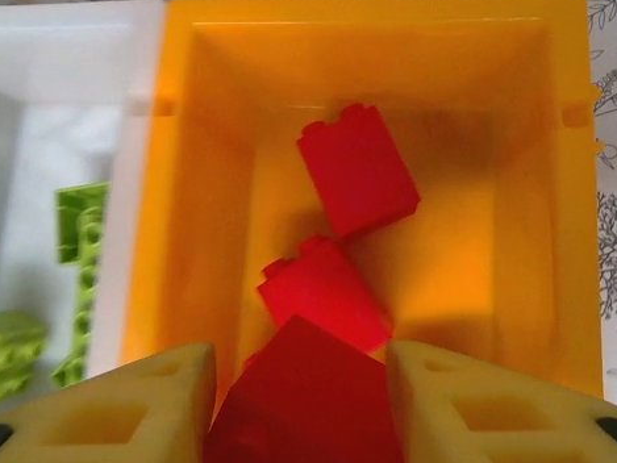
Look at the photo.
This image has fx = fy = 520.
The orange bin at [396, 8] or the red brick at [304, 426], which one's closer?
red brick

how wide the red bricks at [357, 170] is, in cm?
3.1

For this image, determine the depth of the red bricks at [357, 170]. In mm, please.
181

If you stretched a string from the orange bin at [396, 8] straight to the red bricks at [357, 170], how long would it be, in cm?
5.9

